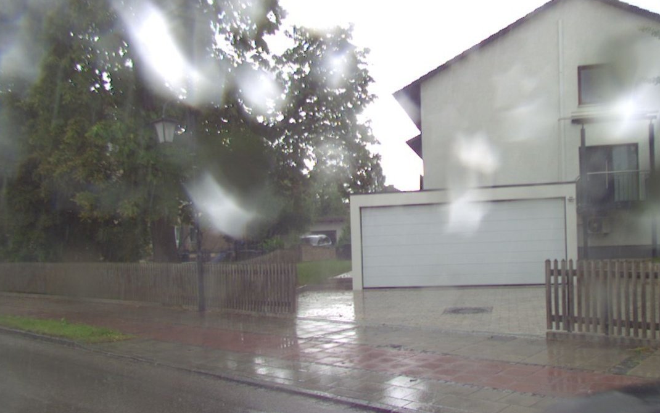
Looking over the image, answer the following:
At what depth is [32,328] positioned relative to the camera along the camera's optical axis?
12.5m

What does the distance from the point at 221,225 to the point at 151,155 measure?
277 centimetres

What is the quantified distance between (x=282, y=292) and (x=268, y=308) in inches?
23.4

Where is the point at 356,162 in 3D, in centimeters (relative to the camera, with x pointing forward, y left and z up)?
(1945, -88, 135)

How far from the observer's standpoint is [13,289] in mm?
21908

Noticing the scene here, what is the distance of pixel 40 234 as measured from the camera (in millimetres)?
21053

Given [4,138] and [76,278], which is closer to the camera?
[76,278]

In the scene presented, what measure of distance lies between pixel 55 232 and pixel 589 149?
1881cm

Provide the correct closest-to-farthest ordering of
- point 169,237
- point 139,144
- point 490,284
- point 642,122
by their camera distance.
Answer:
point 490,284 < point 139,144 < point 169,237 < point 642,122

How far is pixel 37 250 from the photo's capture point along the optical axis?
2157 centimetres

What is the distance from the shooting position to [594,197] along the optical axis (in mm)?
21022

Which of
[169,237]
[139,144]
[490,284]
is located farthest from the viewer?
[169,237]

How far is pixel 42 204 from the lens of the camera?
74.7 feet

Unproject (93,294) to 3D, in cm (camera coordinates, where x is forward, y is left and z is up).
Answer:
(1789, 671, -245)

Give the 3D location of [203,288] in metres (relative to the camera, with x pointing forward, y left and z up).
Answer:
(14.20, 2.88, -1.84)

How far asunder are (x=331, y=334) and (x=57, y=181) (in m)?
11.2

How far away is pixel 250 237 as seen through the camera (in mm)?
36929

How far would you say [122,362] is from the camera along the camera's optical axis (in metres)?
9.07

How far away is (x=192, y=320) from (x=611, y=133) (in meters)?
15.3

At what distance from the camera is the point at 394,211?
16.9m

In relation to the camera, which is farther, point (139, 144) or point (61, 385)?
point (61, 385)

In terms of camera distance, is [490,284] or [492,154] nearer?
[490,284]

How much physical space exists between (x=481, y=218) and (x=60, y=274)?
12.8 meters
